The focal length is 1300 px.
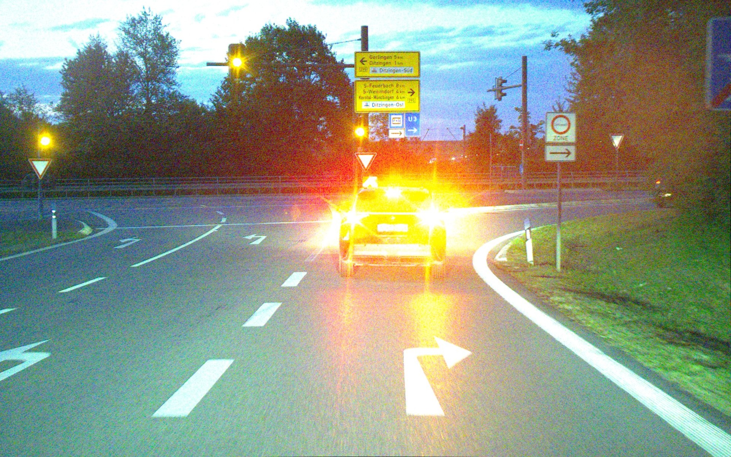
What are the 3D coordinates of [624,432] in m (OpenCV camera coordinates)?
(1.76, 1.39, 8.78)

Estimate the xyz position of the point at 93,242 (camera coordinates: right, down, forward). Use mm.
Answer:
(-7707, 533, 37341)

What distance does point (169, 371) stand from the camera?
38.1ft

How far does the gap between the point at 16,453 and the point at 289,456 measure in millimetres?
1709

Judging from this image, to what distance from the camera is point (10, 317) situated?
57.1 feet

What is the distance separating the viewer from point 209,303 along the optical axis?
60.6 feet

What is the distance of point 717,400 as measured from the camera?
1011 cm

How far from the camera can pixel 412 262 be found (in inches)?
852

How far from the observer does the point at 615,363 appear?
12.4 metres

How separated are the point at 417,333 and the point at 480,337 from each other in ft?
2.47

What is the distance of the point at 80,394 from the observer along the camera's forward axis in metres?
10.5

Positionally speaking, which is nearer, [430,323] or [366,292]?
[430,323]

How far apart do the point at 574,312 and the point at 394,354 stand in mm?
5542

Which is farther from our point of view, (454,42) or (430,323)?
(454,42)

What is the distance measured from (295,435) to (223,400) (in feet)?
5.22

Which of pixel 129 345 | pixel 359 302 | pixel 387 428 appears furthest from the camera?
pixel 359 302

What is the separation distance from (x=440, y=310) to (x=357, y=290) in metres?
3.04

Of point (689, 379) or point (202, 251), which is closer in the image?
point (689, 379)

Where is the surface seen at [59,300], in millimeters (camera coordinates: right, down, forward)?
(-4622, 1164, 19896)

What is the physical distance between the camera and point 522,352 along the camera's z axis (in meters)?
13.3

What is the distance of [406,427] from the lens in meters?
8.94

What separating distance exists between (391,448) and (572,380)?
357 cm

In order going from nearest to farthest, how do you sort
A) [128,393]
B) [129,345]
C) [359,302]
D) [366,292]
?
[128,393]
[129,345]
[359,302]
[366,292]
